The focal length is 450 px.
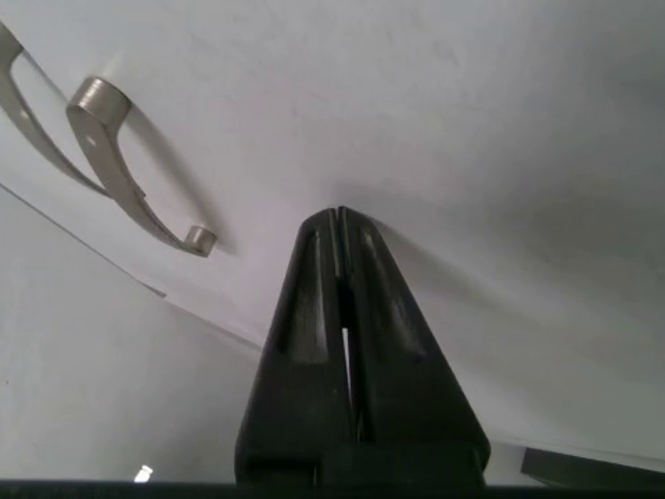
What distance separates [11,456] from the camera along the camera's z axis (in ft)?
2.701

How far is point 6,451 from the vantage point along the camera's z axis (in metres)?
0.827

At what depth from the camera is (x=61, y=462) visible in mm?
823

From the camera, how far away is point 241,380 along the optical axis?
888mm

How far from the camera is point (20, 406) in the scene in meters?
0.845

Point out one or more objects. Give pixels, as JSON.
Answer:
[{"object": "handles", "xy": [128, 194]}]

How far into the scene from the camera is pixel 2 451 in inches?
32.54

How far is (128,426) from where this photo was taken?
84.7cm
